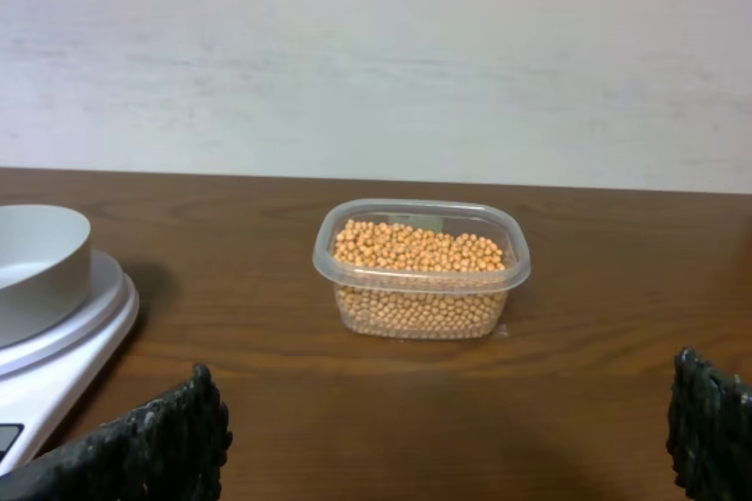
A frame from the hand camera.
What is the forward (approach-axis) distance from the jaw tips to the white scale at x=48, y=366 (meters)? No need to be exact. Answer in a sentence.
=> Looking down the gripper's axis, the fingertips are behind the white scale at x=48, y=366 by 0.15 m.
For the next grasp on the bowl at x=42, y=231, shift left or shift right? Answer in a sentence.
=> The bowl at x=42, y=231 is positioned to the gripper's left.
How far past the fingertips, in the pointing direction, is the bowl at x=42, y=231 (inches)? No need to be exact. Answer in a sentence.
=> The approach depth from the fingertips to the bowl at x=42, y=231 is about 9 in.
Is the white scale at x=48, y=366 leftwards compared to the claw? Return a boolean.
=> true
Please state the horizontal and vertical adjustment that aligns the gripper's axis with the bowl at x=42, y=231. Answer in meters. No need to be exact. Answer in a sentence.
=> Aligning the claw with the bowl at x=42, y=231 in the gripper's frame takes 0.28 m to the left and 0.05 m down.
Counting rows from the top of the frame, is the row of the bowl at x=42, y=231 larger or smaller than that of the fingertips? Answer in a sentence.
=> The row number is smaller for the bowl at x=42, y=231.
